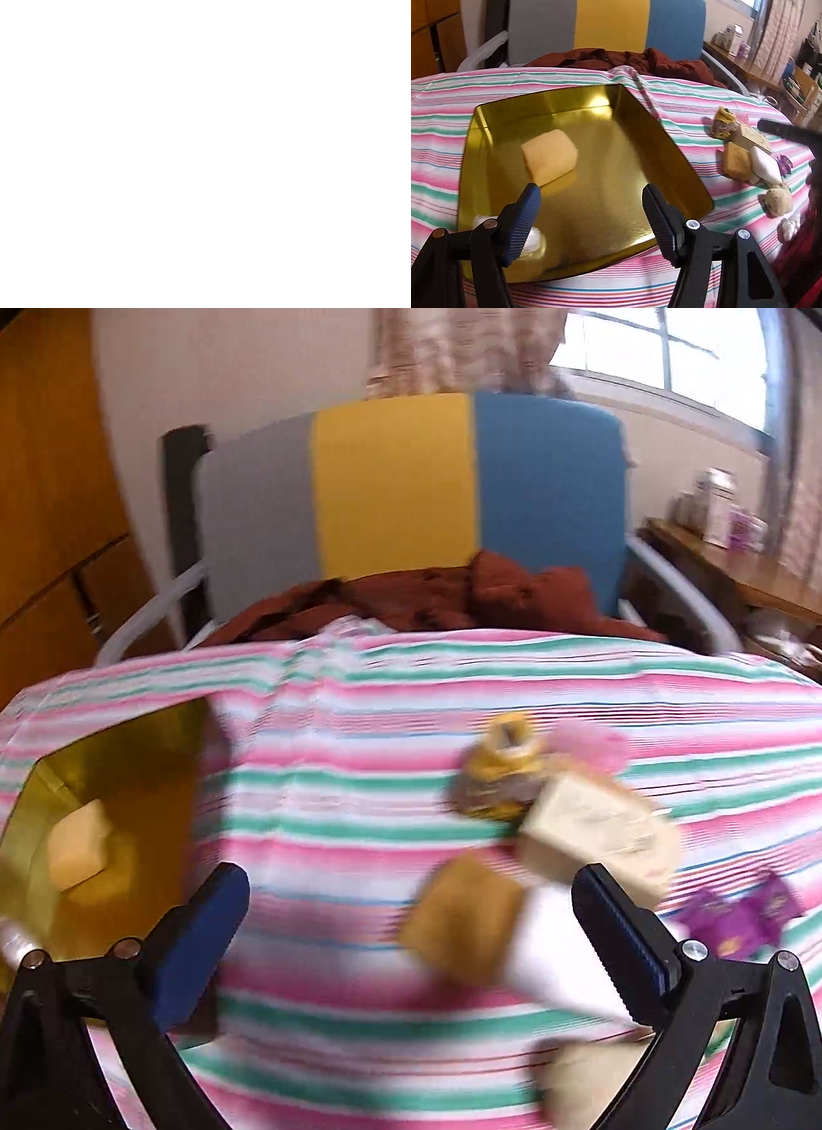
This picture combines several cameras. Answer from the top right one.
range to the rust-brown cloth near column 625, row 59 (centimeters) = 87.9
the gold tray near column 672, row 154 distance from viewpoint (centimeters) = 24.5
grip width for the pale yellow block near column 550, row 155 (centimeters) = 7.2
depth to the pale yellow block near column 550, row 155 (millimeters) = 236
